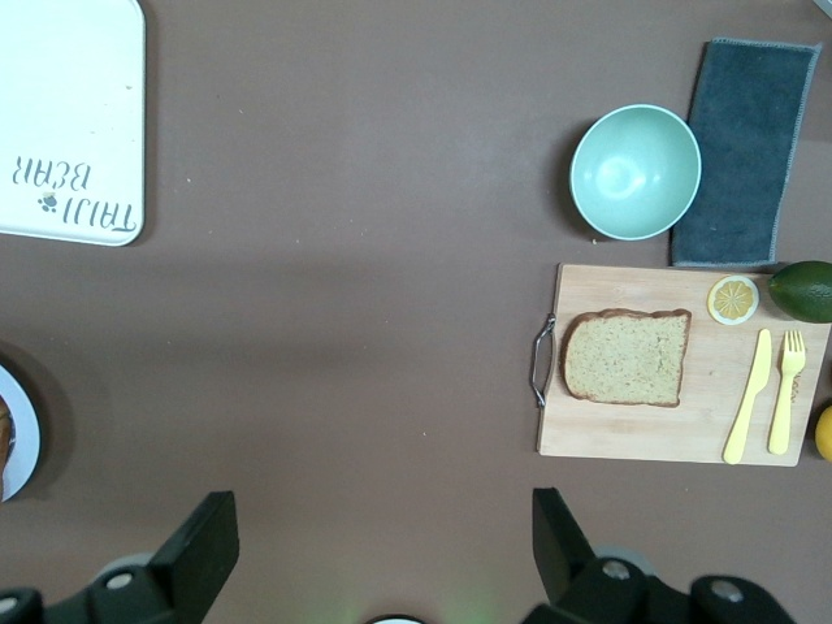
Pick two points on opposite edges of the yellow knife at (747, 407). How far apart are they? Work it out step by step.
Actual size ~ 16.7 cm
Edge pixels: (731, 462), (770, 333)
Apparent size = sqrt((770 - 731)**2 + (462 - 333)**2) = 135 px
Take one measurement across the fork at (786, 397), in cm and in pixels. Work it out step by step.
Actual size ~ 15.7 cm
Edge pixels: (778, 454), (797, 331)
Apparent size = sqrt((797 - 778)**2 + (454 - 331)**2) = 124 px
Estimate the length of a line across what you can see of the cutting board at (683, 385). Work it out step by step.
Actual size ~ 23.7 cm
Edge pixels: (680, 460), (689, 270)
Apparent size = sqrt((689 - 680)**2 + (460 - 270)**2) = 190 px
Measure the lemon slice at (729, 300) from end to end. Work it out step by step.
Actual size ~ 5.9 cm
Edge pixels: (707, 300), (758, 300)
Apparent size = 758 - 707 = 51 px
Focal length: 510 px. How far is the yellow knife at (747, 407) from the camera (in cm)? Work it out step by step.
Distance = focal length * actual size / apparent size = 510 * 16.7 / 135 = 63.1 cm
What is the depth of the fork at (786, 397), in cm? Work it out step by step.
Distance = focal length * actual size / apparent size = 510 * 15.7 / 124 = 64.6 cm
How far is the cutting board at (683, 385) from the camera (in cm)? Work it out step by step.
Distance = focal length * actual size / apparent size = 510 * 23.7 / 190 = 63.6 cm
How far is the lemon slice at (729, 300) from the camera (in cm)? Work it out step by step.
Distance = focal length * actual size / apparent size = 510 * 5.9 / 51 = 59.0 cm
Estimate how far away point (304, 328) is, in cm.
58.8
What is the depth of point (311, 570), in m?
0.656
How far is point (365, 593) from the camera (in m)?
0.665
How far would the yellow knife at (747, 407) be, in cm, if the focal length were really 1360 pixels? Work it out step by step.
Distance = focal length * actual size / apparent size = 1360 * 16.7 / 135 = 168.2 cm
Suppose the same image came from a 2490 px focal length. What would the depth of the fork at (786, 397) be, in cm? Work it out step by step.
Distance = focal length * actual size / apparent size = 2490 * 15.7 / 124 = 315.3 cm
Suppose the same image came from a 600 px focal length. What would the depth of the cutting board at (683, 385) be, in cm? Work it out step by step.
Distance = focal length * actual size / apparent size = 600 * 23.7 / 190 = 74.8 cm
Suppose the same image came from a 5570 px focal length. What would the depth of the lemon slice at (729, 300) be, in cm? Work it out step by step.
Distance = focal length * actual size / apparent size = 5570 * 5.9 / 51 = 644.4 cm
